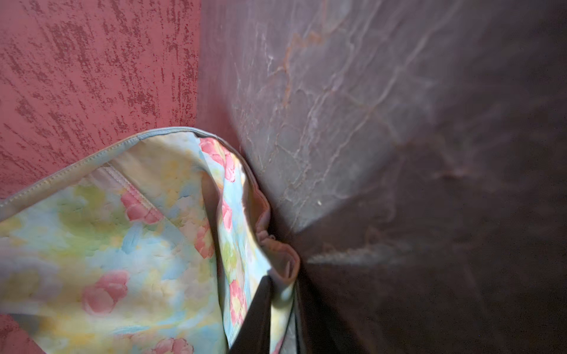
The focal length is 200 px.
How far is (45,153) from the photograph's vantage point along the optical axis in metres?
0.49

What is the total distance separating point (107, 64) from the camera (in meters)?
0.37

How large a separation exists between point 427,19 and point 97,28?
0.47 meters

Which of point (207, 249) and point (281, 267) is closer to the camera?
point (281, 267)

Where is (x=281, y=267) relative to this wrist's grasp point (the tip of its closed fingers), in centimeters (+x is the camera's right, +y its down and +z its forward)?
(0.2, -0.9, -0.1)

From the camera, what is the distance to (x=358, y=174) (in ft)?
0.21

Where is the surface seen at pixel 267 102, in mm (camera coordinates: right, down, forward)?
(-7, -39, 120)

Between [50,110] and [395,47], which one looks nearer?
[395,47]

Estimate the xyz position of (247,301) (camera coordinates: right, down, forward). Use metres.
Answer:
(-0.021, 0.076, 0.124)

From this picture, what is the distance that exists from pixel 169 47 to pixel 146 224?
13.51 inches

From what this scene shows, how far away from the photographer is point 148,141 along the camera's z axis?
16.6cm

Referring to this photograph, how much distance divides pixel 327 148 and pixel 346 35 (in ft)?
0.11

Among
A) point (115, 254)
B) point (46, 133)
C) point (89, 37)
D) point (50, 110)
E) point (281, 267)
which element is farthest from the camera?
point (46, 133)

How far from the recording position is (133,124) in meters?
0.50

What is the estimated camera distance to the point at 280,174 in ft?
0.36

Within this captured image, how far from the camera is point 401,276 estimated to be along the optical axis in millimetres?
53

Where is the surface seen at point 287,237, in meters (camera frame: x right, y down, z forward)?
(0.004, 0.034, 0.109)

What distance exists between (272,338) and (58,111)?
1.933ft

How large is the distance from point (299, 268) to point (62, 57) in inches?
19.97

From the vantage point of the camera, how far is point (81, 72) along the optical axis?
36.8cm

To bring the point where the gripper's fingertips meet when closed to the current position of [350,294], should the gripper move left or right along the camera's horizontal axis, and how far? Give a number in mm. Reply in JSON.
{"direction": "right", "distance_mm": 26}

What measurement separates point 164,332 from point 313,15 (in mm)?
246

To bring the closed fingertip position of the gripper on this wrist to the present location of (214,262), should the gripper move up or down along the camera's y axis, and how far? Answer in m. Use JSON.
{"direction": "down", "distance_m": 0.034}

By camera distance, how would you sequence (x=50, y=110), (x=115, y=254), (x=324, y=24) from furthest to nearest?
1. (x=50, y=110)
2. (x=115, y=254)
3. (x=324, y=24)

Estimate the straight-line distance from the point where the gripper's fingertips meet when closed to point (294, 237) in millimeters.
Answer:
22

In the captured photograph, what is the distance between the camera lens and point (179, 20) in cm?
34.8

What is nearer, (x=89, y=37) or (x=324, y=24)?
(x=324, y=24)
